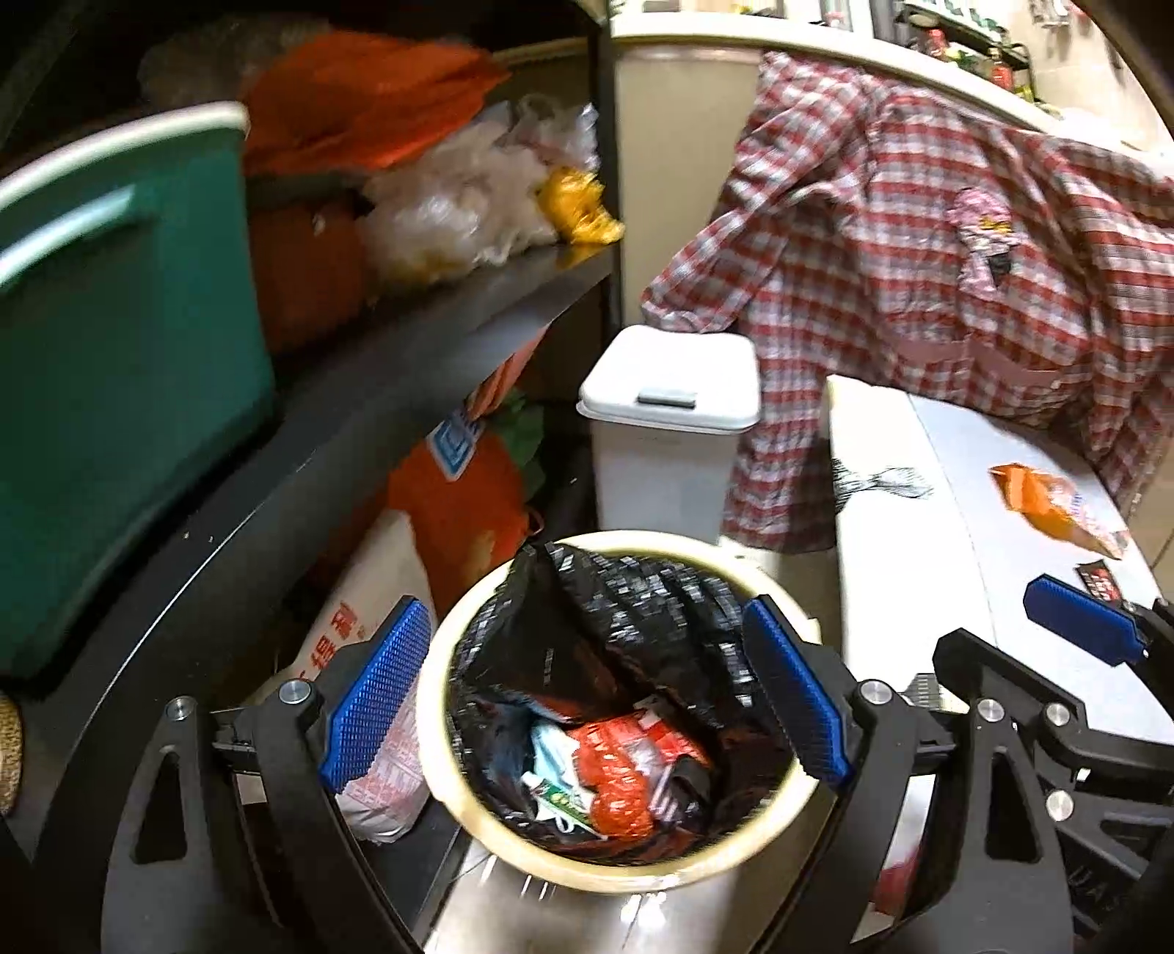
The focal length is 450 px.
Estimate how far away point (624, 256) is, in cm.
60.8
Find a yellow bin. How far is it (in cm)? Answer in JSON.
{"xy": [764, 826], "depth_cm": 18.5}
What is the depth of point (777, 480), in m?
0.670
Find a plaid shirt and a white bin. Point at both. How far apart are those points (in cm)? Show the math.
Plaid shirt: at (894, 236), depth ≈ 44.1 cm
White bin: at (670, 402), depth ≈ 45.0 cm
Gap across the image ≈ 41.3 cm
Depth gap = 45.0 − 44.1 = 0.9 cm
Straight-line distance = √(gap across the image² + depth gap²) = √(41.3² + 0.9²) = 41.3 cm
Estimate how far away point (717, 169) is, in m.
0.490
